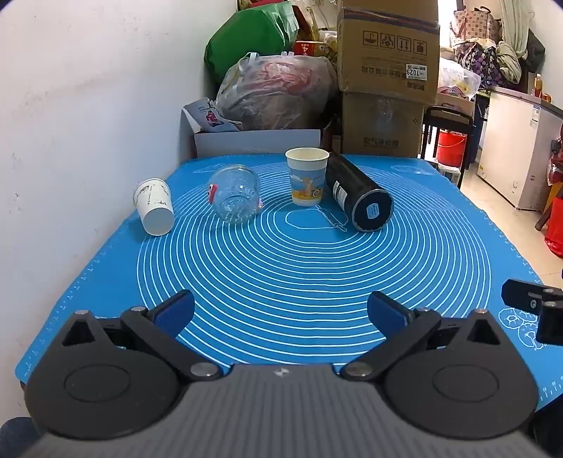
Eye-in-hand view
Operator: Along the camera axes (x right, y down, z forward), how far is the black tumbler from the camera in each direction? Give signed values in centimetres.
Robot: (10.2, -5.2, 34.3)
